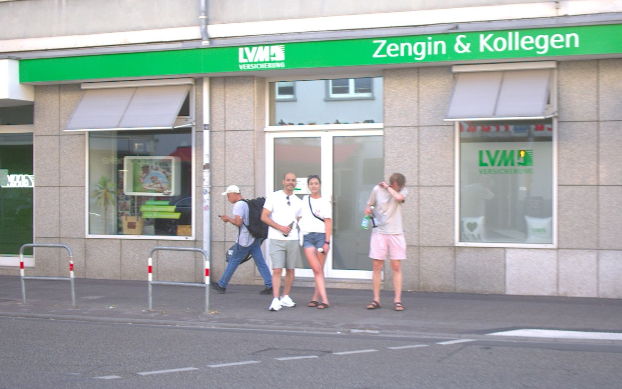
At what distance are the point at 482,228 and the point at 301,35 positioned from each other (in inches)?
161

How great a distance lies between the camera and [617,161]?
1501cm

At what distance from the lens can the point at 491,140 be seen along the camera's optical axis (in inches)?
673

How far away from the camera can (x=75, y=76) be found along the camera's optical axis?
18.4 m

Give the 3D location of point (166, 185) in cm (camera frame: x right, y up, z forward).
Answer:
(-242, 9, 1881)

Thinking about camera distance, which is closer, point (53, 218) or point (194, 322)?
point (194, 322)

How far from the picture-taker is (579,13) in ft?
50.0

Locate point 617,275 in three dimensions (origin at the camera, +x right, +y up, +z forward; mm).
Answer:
(4171, -1145, 15021)

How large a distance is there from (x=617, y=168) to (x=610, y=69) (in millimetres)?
1338

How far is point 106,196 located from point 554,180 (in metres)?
7.75

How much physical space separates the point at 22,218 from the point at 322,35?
26.5ft

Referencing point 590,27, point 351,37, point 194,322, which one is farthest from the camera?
point 351,37

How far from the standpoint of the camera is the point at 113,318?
47.3 feet

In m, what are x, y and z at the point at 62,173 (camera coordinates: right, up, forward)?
(-4.24, 0.29, 19.04)

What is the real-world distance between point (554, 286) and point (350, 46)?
14.9ft

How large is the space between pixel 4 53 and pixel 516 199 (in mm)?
9558

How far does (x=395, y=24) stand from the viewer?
16.4 metres

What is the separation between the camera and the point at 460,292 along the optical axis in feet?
52.3

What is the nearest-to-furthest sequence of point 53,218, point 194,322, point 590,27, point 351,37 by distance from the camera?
point 194,322
point 590,27
point 351,37
point 53,218

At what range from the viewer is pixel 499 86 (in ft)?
51.1

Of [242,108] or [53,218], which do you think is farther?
[53,218]

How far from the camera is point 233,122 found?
17.6 meters
